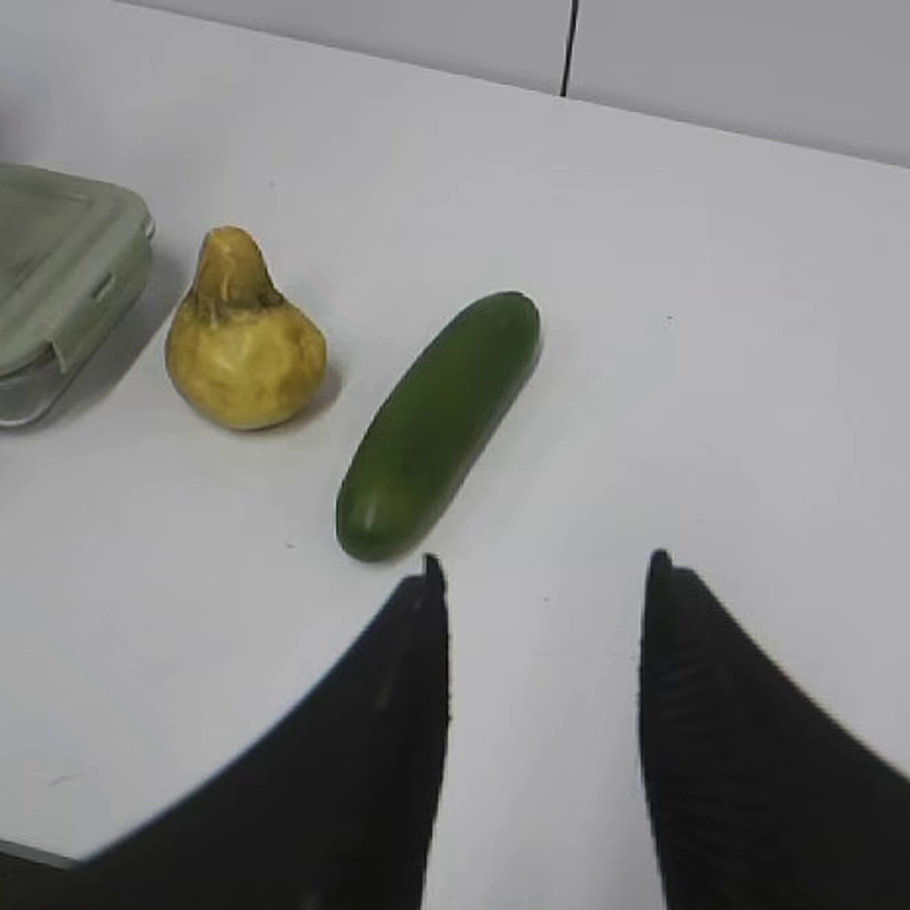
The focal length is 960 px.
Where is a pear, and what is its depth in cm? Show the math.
Position in the image: (244, 339)
Opposite edges: (192, 283), (292, 419)
Apparent size = sqrt((292 - 192)^2 + (419 - 283)^2) = 169 px
True size: about 7.4 cm
Depth = focal length * true size / apparent size = 960 * 7.4 / 169 = 42.0 cm
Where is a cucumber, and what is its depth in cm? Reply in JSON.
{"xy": [439, 421], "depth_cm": 43.0}
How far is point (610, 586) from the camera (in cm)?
42.5
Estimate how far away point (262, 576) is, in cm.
40.9
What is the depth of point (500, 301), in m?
0.49
